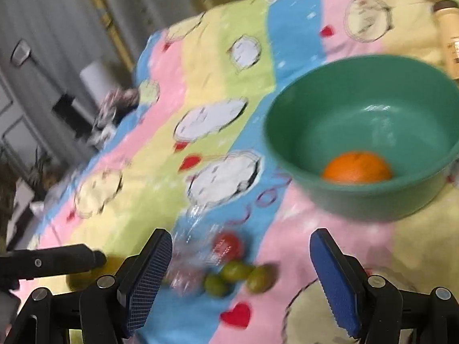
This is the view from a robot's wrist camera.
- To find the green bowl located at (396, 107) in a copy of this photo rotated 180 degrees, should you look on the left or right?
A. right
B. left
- B. left
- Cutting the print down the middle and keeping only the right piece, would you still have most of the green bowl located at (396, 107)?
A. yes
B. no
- A. yes
